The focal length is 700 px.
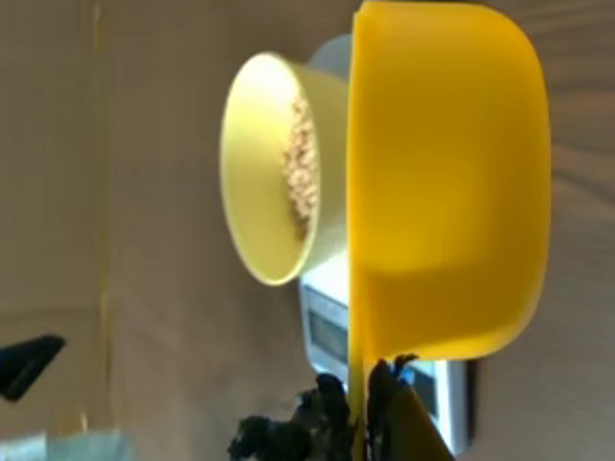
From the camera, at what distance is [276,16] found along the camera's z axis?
524mm

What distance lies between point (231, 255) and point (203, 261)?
75mm

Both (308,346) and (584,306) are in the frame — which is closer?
(584,306)

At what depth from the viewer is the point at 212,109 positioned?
657mm

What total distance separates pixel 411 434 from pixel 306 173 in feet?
1.035

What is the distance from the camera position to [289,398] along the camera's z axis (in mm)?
553

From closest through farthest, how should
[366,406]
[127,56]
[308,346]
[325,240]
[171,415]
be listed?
1. [366,406]
2. [325,240]
3. [308,346]
4. [171,415]
5. [127,56]

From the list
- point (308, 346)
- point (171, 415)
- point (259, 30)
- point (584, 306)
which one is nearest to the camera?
point (584, 306)

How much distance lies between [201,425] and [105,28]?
0.600 meters

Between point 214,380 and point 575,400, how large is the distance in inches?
18.16

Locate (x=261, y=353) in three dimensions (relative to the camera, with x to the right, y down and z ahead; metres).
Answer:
(-0.038, 0.103, 0.594)

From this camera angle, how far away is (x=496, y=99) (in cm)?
11.0

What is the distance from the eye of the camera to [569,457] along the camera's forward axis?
1.000 ft

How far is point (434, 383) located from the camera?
0.353 metres

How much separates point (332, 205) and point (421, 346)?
0.217m

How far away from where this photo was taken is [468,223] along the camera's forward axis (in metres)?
0.107

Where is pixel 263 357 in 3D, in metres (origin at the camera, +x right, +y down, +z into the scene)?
(-0.036, 0.106, 0.590)

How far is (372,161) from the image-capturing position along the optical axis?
0.345ft

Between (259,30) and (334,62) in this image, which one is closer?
(334,62)

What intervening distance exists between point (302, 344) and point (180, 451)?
1.223ft

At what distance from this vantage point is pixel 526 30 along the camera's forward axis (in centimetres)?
30.4

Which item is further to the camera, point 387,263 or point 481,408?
point 481,408

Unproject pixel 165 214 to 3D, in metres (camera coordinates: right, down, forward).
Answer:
(-0.163, -0.019, 0.814)
